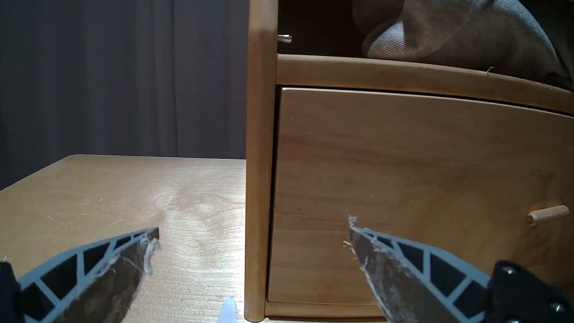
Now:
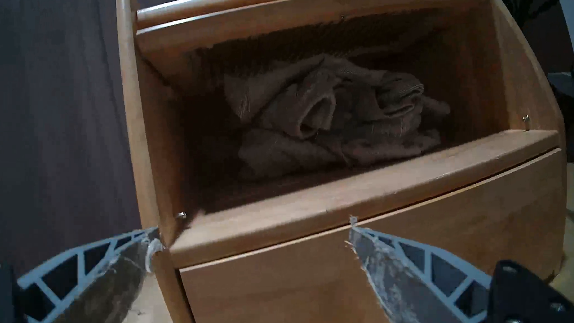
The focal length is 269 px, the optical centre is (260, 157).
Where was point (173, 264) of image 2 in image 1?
[272, 75]
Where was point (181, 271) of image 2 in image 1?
[281, 87]
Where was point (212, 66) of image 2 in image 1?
out of view
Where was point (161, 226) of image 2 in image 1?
[274, 16]
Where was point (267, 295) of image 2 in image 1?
[378, 159]
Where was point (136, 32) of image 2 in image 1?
out of view
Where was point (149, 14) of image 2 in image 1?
out of view
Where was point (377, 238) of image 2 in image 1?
on the gripper
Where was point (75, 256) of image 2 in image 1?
on the gripper
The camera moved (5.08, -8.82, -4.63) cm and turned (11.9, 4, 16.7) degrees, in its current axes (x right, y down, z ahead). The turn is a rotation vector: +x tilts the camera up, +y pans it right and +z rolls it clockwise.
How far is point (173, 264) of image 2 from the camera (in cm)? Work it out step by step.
Same point in image 1: (272, 75)
Lens distortion: small
Corrected for the turn = (272, 75) rotated by (-11.9, -4, -16.7) degrees = (238, 135)
Shift in y = 135 − 264 = -129 px
Pixels from centre = 135 − 157 = -22 px
Depth = (focal length × move down − pixels from centre × move ahead) ÷ shift = (269 × (-8.82) − (-22) × (-4.63)) ÷ (-129) = (-2372.58 − 101.86) ÷ (-129) = -2474.44 ÷ (-129) = 19.2 cm
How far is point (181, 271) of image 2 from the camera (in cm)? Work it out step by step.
Same point in image 1: (281, 87)
Lens distortion: small
Corrected for the turn = (281, 87) rotated by (-11.9, -4, -16.7) degrees = (250, 143)
Shift in y = 143 − 271 = -128 px
Pixels from centre = 143 − 157 = -14 px
Depth = (focal length × move down − pixels from centre × move ahead) ÷ shift = (269 × (-8.82) − (-14) × (-4.63)) ÷ (-128) = (-2372.58 − 64.82) ÷ (-128) = -2437.4 ÷ (-128) = 19.0 cm
